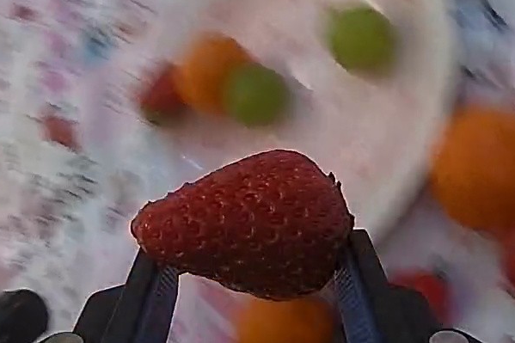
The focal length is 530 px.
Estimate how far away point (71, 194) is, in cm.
39.7
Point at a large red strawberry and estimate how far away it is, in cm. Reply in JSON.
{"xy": [266, 223], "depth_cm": 10.3}
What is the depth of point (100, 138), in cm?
38.6
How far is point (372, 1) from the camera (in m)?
0.25
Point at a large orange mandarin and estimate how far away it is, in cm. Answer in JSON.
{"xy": [485, 169], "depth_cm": 16.1}
